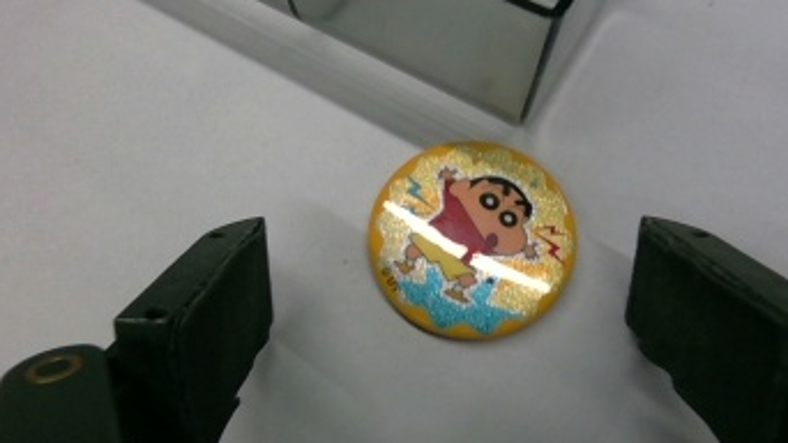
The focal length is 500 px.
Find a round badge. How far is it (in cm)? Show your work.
Position in the image: (473, 241)
Endpoints: (369, 241), (574, 241)
Apparent span = 574 - 369 = 205 px
Physical span ≈ 4.4 cm
Distance from the camera = focal length × physical span / apparent span = 500 × 4.4 / 205 = 10.7 cm
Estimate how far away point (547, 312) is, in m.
0.105
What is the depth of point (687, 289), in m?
0.073
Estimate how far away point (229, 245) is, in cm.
7.7
